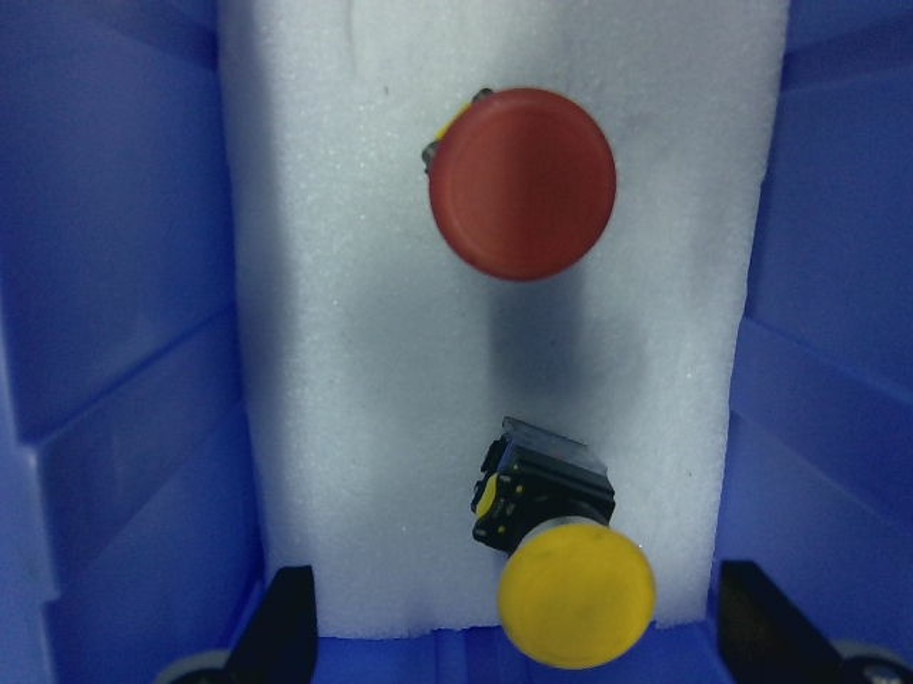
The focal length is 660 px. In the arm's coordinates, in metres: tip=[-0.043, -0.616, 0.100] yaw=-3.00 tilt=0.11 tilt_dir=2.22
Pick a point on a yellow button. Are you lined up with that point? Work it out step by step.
Yellow button: at (575, 593)
Where the gripper would land: (511, 581)
Offset right in the image ≈ 0.015 m
Offset up in the image ≈ -0.001 m
Image right, in the arm's axes = (cos(yaw), sin(yaw)) = (cos(-3.00), sin(-3.00)) = (-0.990, -0.141)
Image up, in the arm's axes = (-sin(yaw), cos(yaw)) = (0.141, -0.990)
Move = offset right × image right + offset up × image up = 0.015 × (-0.990, -0.141) + (-0.001) × (0.141, -0.990) = (-0.015, -0.001) m
Target = tip + move = (-0.043, -0.616) + (-0.015, -0.001) = (-0.058, -0.617) m
Distance to move = √((-0.015)² + (-0.001)²) = 0.015 m
Lined up (within 0.02 m)? 0.015 < 0.02, so yes
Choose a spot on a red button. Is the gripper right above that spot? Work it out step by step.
Red button: at (524, 183)
Where the gripper would land: (511, 581)
Offset right in the image ≈ 0.002 m
Offset up in the image ≈ 0.094 m
Image right, in the arm's axes = (cos(yaw), sin(yaw)) = (cos(-3.00), sin(-3.00)) = (-0.990, -0.141)
Image up, in the arm's axes = (-sin(yaw), cos(yaw)) = (0.141, -0.990)
Move = offset right × image right + offset up × image up = 0.002 × (-0.990, -0.141) + 0.094 × (0.141, -0.990) = (0.011, -0.093) m
Target = tip + move = (-0.043, -0.616) + (0.011, -0.093) = (-0.032, -0.709) m
Distance to move = √(0.011² + (-0.093)²) = 0.094 m
Lined up (within 0.02 m)? 0.094 ≥ 0.02, so no
